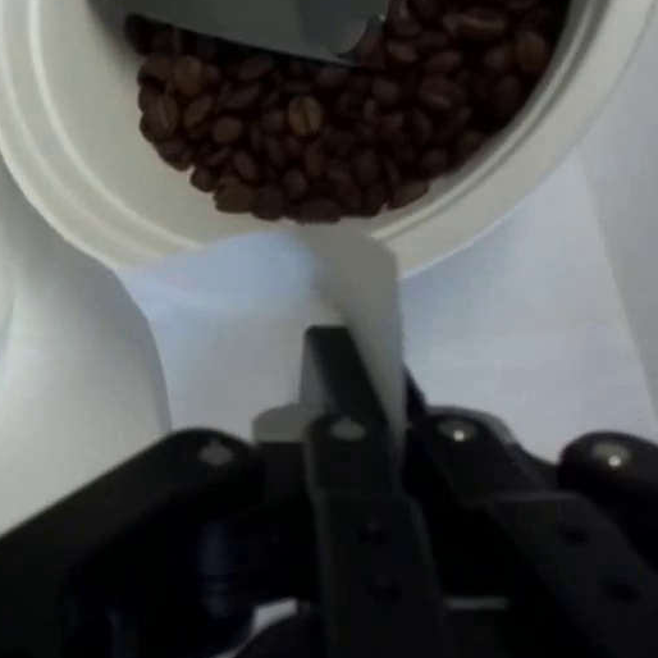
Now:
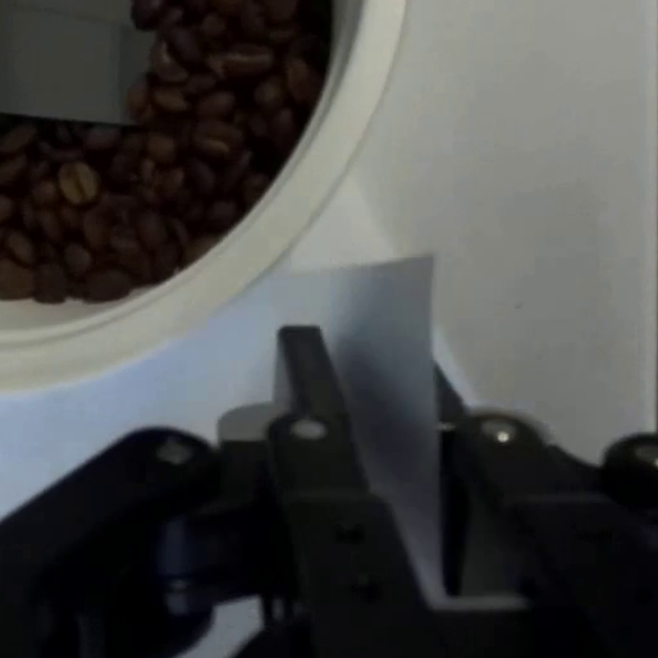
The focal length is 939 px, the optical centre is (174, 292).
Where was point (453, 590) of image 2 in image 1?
on the gripper
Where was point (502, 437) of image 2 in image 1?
on the gripper
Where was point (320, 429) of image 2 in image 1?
on the gripper
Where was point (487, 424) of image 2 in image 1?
on the gripper
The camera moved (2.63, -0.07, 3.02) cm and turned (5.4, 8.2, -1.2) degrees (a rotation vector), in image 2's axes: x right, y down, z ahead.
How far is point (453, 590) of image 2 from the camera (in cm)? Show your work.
In image 1: it moves with the camera, so can't triangulate
Depth: about 12.5 cm
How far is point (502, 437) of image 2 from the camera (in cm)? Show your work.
In image 1: it moves with the camera, so can't triangulate
Depth: about 12.6 cm
